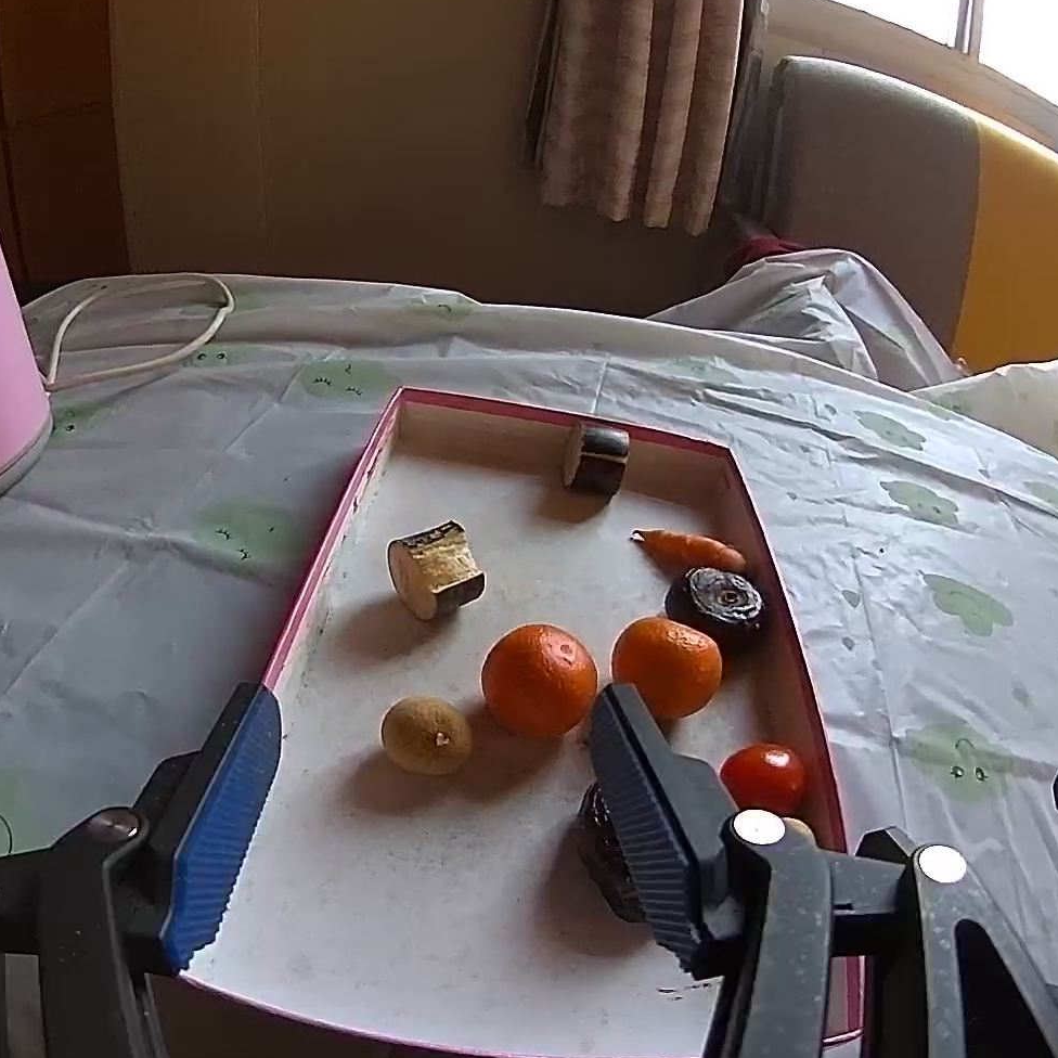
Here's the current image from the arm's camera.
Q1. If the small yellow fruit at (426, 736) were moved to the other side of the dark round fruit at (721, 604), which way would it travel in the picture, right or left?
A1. Right

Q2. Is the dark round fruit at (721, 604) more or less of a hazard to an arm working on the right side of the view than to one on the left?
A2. More

